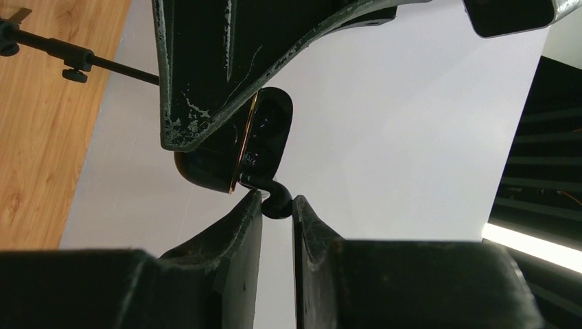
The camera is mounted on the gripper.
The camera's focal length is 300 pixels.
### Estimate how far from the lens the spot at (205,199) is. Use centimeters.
65.2

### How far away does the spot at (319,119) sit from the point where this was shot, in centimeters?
66.8

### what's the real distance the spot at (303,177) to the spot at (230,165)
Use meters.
0.548

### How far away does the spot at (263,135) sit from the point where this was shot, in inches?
5.8

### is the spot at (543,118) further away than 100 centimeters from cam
yep

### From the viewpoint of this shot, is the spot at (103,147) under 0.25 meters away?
nope

